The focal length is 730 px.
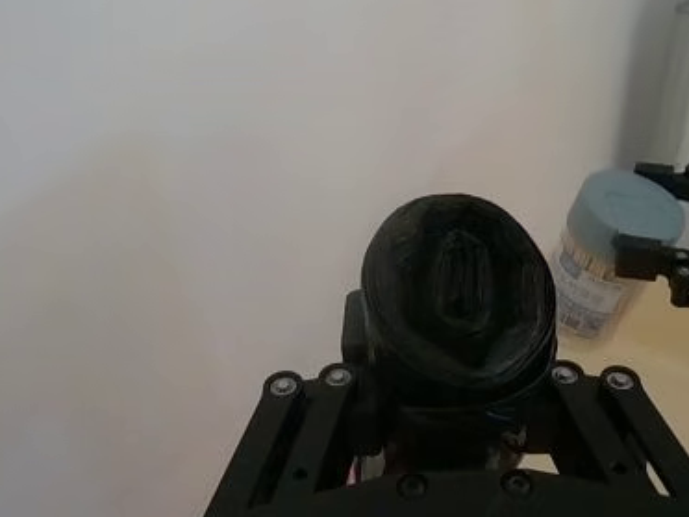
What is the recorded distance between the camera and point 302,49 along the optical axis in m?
0.264

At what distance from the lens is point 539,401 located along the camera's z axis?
15.0 centimetres

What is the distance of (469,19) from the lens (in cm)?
36.5

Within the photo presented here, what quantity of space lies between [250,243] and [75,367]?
0.263 feet

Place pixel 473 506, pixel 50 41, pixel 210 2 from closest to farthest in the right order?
pixel 473 506 → pixel 50 41 → pixel 210 2

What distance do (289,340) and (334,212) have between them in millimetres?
60

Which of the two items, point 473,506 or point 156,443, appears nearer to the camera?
point 473,506

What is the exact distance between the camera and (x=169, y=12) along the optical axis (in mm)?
209

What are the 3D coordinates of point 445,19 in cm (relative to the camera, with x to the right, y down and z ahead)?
(4.8, -11.3, 34.2)

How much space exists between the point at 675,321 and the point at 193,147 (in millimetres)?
435

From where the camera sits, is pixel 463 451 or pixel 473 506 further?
pixel 463 451

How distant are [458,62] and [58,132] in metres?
0.227

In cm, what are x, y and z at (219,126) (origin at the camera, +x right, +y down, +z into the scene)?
(-4.1, -4.3, 24.5)

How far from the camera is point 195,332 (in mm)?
273

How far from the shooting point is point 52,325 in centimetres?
21.7

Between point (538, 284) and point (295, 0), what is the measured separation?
0.147 metres

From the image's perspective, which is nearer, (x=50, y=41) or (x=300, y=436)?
(x=300, y=436)

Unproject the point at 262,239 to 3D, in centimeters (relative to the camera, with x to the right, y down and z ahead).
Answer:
(-3.1, -0.7, 28.7)

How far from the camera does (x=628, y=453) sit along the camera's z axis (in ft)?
0.429

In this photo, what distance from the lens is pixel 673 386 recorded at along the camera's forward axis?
52.7 centimetres

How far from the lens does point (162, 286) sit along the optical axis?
251 mm

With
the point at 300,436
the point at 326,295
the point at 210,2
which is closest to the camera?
the point at 300,436
